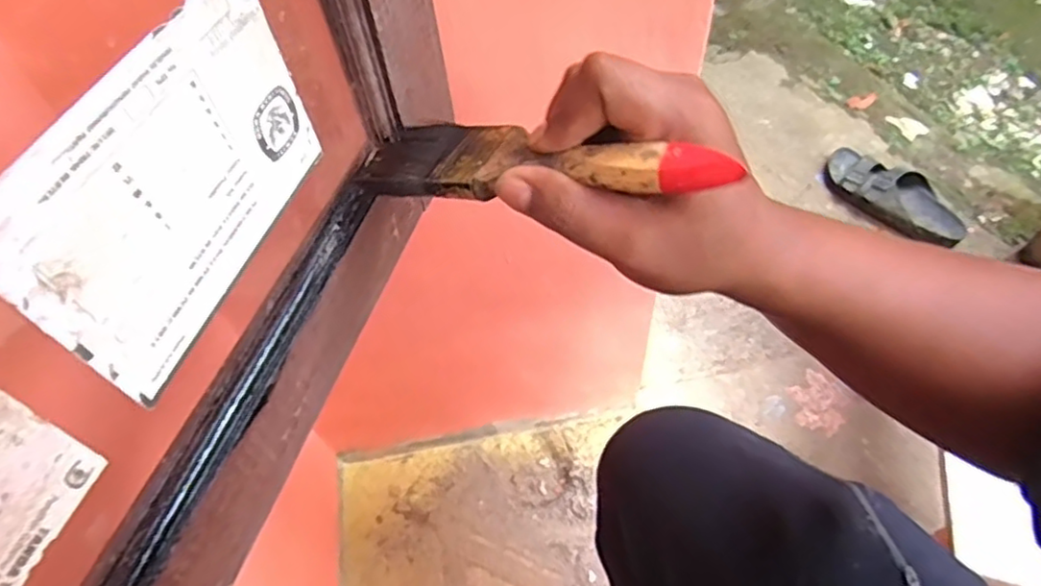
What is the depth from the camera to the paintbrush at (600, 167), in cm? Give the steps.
Opposite edges: (367, 159), (745, 171)
Actual size parallel to the image plane ≈ 15.9 cm
Size in the image = √((745 − 367)² + (171 − 159)²) = 378 px
Focal length ≈ 650 px
Distance = focal length × actual size ÷ size in the image = 650 × 15.9 ÷ 378 = 27.3 cm
